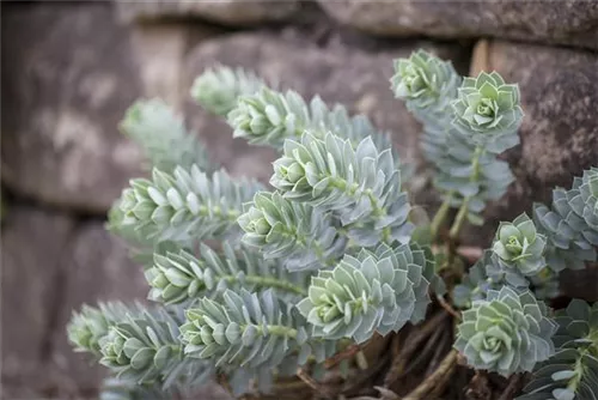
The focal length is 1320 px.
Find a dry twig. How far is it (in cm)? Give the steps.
Location: (412, 347)
Opposite edges: (384, 386), (439, 313)
Apparent size = √((439 - 384)² + (386 - 313)²) = 91 px
True size ≈ 6.1 cm
Depth = focal length · true size / apparent size = 1320 · 6.1 / 91 = 88.5 cm
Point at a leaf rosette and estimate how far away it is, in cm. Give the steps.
Location: (347, 186)
Opposite edges: (284, 149), (412, 224)
Apparent size = √((412 - 284)² + (224 - 149)²) = 148 px
True size ≈ 8.7 cm
Depth = focal length · true size / apparent size = 1320 · 8.7 / 148 = 77.6 cm
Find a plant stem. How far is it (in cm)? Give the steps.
Location: (467, 199)
Opposite edges: (453, 241), (481, 147)
Apparent size = √((481 - 453)² + (241 - 147)²) = 98 px
True size ≈ 6.6 cm
Depth = focal length · true size / apparent size = 1320 · 6.6 / 98 = 88.9 cm
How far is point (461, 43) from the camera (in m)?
0.991
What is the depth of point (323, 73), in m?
1.060
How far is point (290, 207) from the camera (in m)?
0.788
